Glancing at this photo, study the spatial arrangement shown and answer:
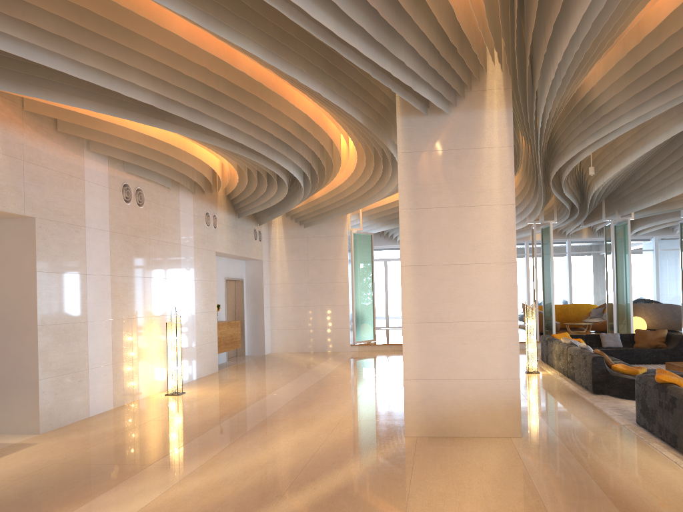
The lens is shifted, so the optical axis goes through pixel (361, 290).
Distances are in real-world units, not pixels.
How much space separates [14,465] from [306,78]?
4656 millimetres

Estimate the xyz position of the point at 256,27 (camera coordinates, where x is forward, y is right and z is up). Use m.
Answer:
(4.66, -0.83, 2.07)

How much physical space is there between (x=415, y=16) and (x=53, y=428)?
632cm

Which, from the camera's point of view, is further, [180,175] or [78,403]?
[180,175]

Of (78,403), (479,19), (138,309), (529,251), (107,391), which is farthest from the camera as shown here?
(529,251)

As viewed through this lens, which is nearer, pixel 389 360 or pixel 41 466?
pixel 41 466

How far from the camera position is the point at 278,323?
16.8 meters

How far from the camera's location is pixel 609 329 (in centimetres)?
1632

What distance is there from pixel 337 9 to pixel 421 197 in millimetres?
2486

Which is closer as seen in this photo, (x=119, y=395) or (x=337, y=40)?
(x=337, y=40)

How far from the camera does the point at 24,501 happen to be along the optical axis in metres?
4.68

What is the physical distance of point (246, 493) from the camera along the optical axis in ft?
15.6

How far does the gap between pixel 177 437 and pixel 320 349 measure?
32.7 ft

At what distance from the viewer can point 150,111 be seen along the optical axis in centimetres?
651

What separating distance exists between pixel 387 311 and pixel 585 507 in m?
19.6

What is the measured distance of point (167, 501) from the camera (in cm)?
461

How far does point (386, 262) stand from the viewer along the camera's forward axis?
78.2 ft

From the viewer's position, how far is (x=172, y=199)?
35.4ft

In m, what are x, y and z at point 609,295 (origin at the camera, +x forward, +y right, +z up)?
(16.20, 6.79, -0.15)

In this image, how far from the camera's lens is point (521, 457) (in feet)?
18.3

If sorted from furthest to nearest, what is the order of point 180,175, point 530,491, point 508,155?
point 180,175 > point 508,155 > point 530,491

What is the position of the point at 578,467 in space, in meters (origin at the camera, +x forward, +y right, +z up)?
(5.23, 1.91, -1.56)

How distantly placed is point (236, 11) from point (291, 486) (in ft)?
12.3
